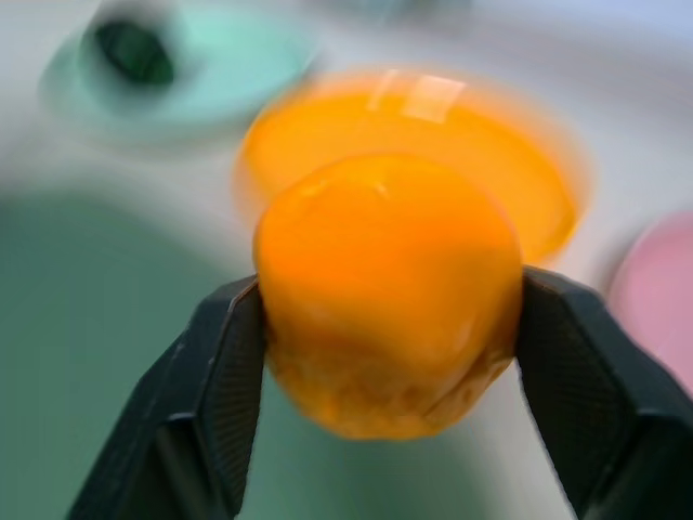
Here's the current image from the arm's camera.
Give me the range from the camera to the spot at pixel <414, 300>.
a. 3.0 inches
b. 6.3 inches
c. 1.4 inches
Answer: a
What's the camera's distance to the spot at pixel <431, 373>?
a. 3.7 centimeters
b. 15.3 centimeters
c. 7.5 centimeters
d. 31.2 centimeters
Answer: c
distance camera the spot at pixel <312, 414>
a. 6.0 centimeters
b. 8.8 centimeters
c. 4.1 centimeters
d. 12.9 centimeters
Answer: b
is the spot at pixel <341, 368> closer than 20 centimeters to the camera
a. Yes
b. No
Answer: a
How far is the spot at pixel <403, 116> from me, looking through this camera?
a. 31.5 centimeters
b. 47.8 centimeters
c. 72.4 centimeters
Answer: a
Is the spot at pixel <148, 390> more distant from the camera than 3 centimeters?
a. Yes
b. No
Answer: a
